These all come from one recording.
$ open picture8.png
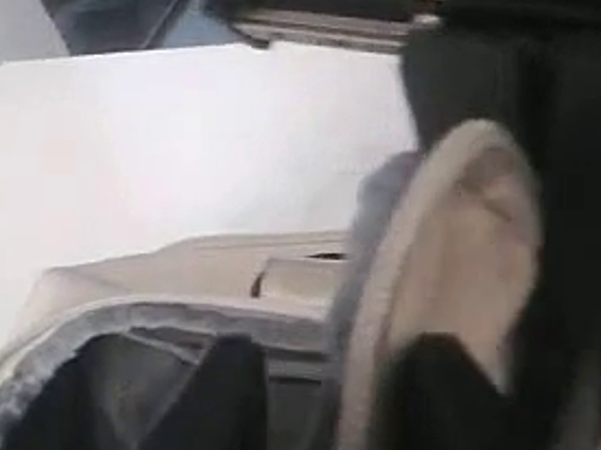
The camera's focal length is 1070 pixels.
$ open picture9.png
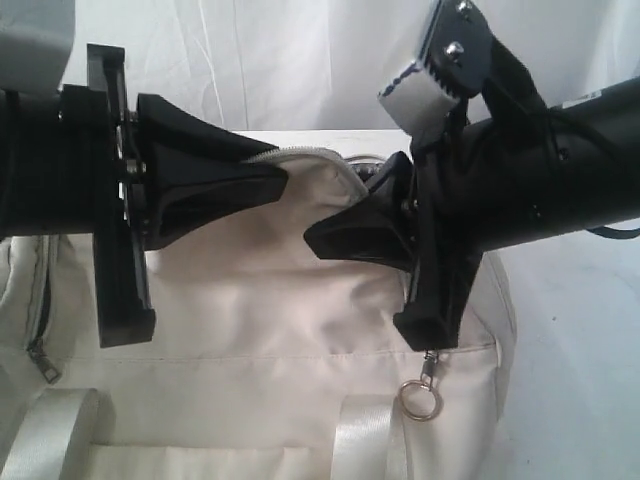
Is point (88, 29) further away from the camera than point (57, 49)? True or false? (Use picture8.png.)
true
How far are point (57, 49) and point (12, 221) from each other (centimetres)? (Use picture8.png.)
35.1
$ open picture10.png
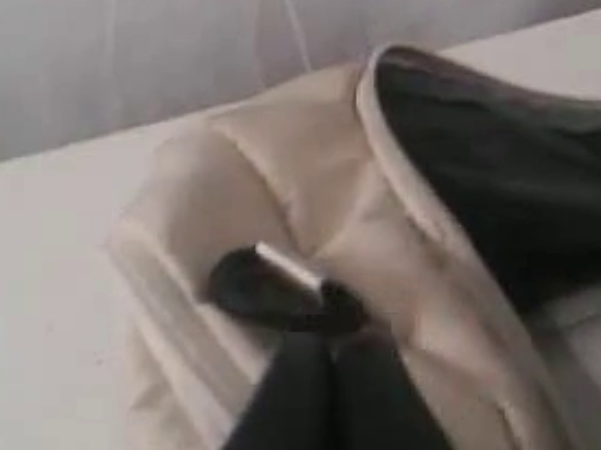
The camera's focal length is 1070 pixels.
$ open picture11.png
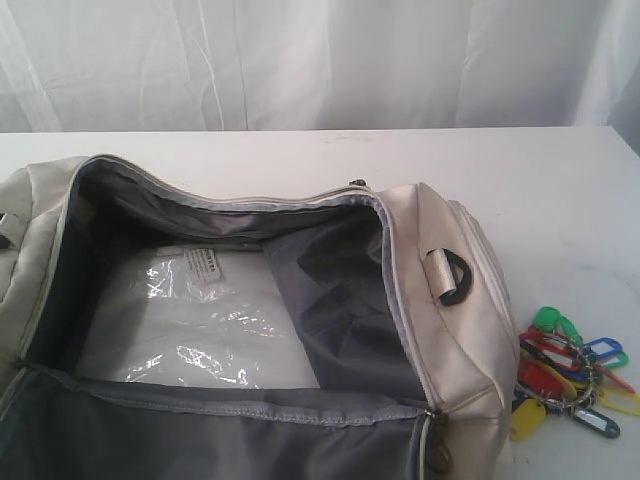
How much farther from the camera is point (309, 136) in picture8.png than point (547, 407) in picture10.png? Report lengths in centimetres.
48.3
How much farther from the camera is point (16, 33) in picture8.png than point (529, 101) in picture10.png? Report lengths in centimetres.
64.4
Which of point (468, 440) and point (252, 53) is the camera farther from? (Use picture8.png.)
point (252, 53)
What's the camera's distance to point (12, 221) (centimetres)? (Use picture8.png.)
75.9
